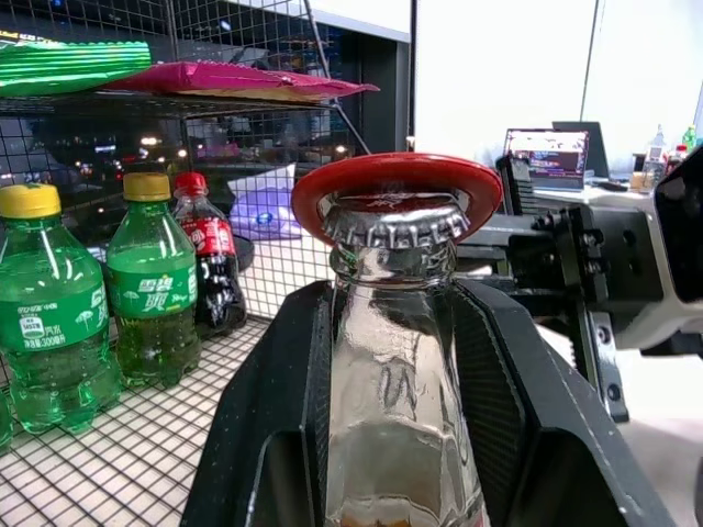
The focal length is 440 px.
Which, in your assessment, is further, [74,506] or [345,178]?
[74,506]

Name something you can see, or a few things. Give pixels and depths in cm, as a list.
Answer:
- metal crown cap (394, 225): 8.0 cm

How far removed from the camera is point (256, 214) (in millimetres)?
715

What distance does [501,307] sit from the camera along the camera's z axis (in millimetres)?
80

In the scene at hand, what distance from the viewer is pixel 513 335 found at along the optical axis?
0.071m

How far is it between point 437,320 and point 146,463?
9.69 inches

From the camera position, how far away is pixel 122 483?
0.243 metres

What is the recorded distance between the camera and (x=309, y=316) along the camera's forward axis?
83 mm

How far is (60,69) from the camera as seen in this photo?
0.154m

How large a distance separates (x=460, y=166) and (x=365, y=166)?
0.019 m

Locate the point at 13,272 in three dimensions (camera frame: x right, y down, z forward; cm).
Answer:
(-19.6, 0.4, 24.8)

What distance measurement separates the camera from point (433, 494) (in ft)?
0.306

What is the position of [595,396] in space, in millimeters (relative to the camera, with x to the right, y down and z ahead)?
(35, 19, 61)

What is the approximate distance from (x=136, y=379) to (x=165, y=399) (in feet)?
0.091

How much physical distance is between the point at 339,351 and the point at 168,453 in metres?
0.229

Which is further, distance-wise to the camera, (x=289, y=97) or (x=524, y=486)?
(x=289, y=97)

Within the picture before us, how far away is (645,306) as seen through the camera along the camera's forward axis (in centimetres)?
16.1
